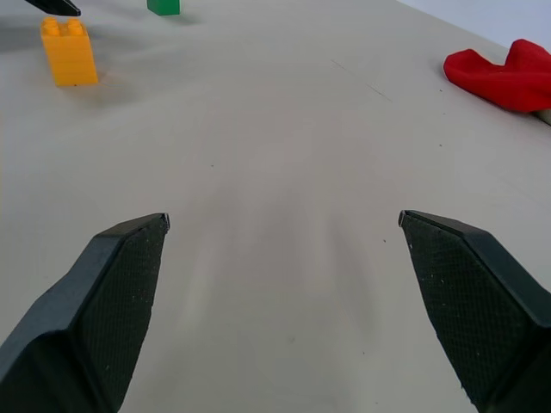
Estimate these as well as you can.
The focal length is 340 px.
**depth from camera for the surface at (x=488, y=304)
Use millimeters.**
65 mm

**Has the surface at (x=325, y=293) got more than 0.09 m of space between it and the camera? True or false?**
true

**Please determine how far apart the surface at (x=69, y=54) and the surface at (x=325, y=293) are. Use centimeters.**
23.9 cm

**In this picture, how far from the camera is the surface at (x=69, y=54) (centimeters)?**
23.9 cm

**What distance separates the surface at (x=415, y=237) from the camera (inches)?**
3.8 in

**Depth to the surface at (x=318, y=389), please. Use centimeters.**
13.5 cm

